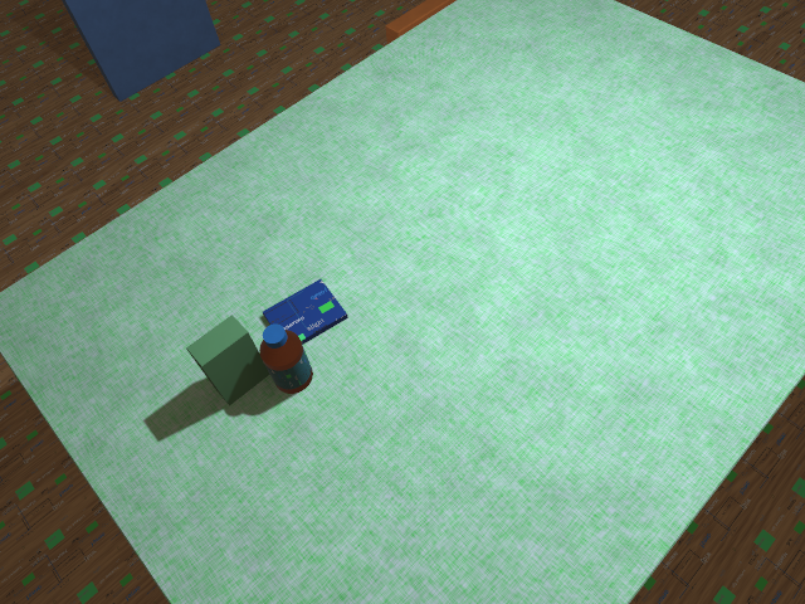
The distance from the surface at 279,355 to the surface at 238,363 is 6.6 cm.
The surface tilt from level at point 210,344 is 0 deg.
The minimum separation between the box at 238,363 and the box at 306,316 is 4.0 cm.
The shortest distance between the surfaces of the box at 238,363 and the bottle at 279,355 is 0.6 cm.
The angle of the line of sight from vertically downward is 34 deg.
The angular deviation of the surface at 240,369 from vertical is 0 deg.
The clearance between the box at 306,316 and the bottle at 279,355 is 1.1 cm.
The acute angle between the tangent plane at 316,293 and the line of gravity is 90 deg.
